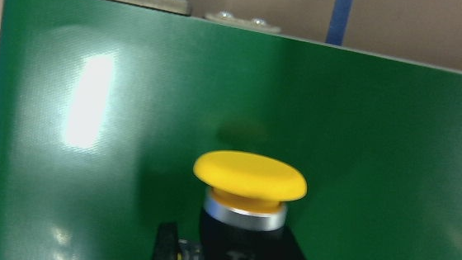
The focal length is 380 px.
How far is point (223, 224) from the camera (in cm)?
13.2
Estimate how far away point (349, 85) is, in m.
0.16
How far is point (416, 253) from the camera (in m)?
0.18
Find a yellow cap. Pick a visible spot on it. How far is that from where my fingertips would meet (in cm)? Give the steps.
Where the fingertips would meet: pixel (229, 246), depth ≈ 16.0 cm
Yellow cap: pixel (250, 176), depth ≈ 13.8 cm
Ahead = object depth - fingertip depth = 13.8 - 16.0 = -2.2 cm
Right of the fingertips ≈ 0.6 cm
Down from the fingertips ≈ -3.4 cm
Total distance = √(ahead² + right² + down²) = √((-2.2)² + 0.6² + (-3.4)²) = 4.1 cm
